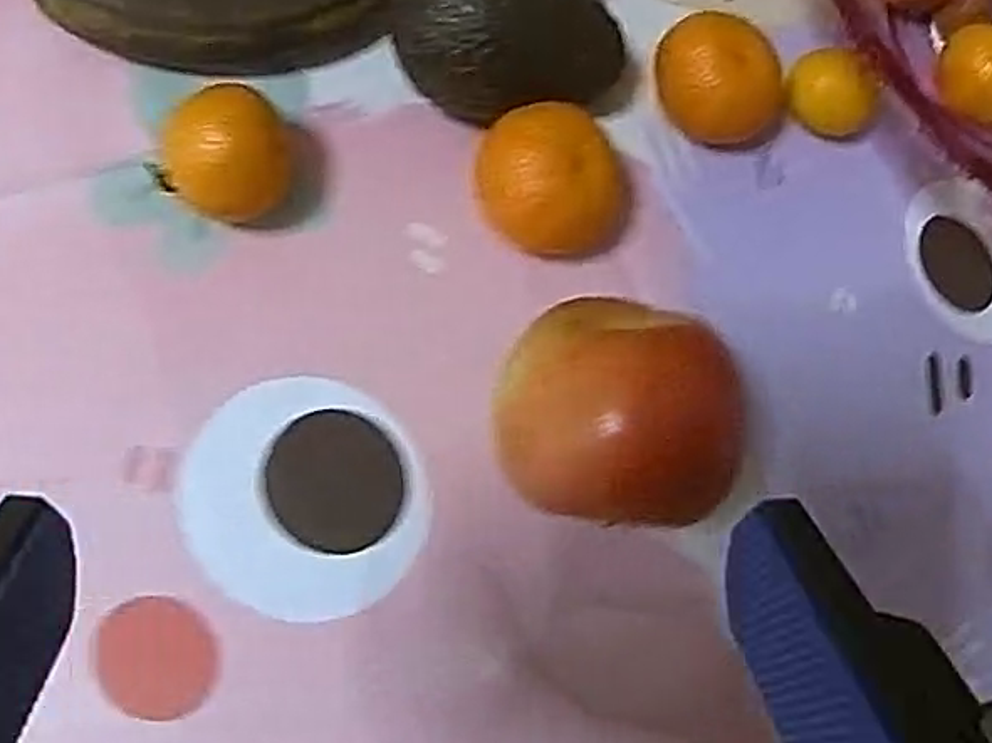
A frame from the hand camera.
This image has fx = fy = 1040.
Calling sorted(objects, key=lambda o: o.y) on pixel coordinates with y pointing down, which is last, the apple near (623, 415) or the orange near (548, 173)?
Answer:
The apple.
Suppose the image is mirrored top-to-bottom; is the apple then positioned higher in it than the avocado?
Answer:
Yes.
